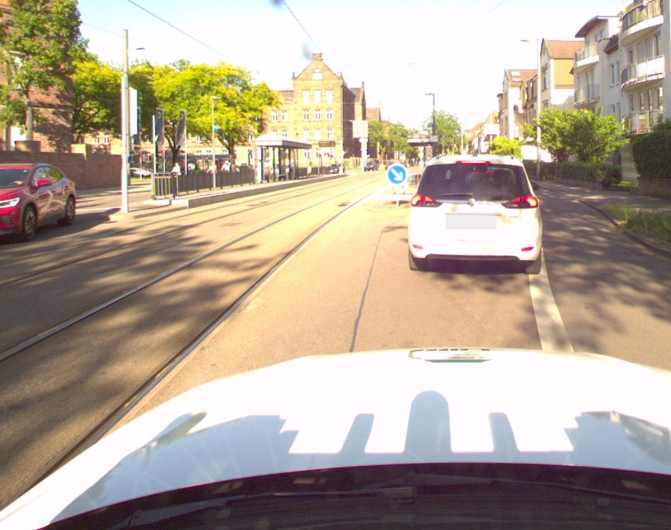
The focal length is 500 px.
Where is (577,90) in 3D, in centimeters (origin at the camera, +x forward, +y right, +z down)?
(3503, 1902, -1326)

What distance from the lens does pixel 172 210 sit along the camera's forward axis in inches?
708

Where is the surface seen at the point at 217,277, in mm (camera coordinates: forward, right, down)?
(7431, -1495, 101)

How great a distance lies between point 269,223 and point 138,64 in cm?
7001

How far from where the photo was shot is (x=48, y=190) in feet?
43.0

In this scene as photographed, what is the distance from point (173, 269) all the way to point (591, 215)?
1055cm

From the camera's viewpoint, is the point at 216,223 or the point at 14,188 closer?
the point at 14,188

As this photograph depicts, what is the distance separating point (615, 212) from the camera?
12.0 m

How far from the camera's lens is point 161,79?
55.1m

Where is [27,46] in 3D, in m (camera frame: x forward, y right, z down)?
(32.88, -18.21, -13.27)

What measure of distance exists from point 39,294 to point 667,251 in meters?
8.90

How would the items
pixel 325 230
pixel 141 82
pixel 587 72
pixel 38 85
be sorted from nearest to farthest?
pixel 325 230 < pixel 587 72 < pixel 38 85 < pixel 141 82

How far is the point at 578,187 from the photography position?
75.7 ft

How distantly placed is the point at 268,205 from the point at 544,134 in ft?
70.6

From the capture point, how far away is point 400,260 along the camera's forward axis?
792cm

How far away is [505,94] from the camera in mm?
63198

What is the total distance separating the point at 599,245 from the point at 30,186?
39.5ft

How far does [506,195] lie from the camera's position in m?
6.05

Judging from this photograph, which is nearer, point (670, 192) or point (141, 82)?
point (670, 192)

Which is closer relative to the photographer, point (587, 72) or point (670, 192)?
point (670, 192)

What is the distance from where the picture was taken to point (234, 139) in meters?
54.8

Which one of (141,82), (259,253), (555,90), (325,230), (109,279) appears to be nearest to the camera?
(109,279)

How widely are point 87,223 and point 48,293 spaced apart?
8.56m
